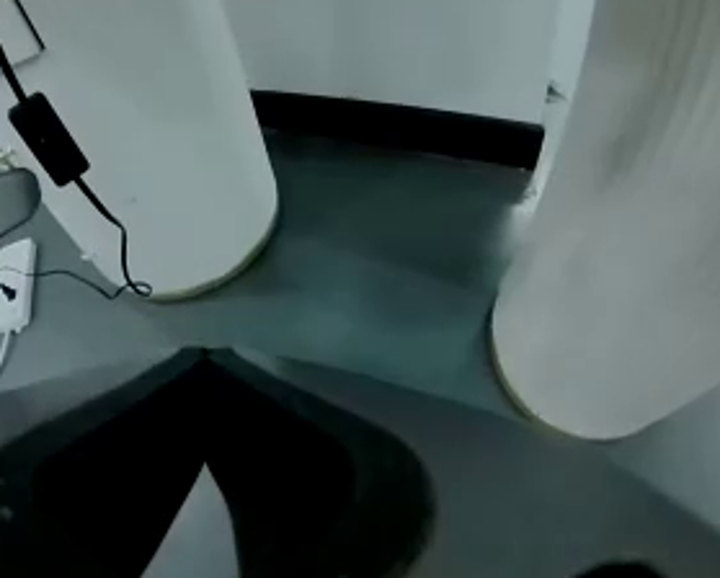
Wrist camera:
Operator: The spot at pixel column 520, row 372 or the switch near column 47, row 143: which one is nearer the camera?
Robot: The switch near column 47, row 143.
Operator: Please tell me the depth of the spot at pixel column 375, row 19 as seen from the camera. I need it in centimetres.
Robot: 59.4 cm.
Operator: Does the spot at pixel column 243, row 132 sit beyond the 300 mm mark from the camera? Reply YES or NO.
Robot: YES.
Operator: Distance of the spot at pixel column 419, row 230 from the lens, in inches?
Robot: 28.2 in.
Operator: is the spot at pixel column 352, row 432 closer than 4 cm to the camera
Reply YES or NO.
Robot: NO.
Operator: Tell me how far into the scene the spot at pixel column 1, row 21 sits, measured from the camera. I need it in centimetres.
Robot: 18.4 cm.
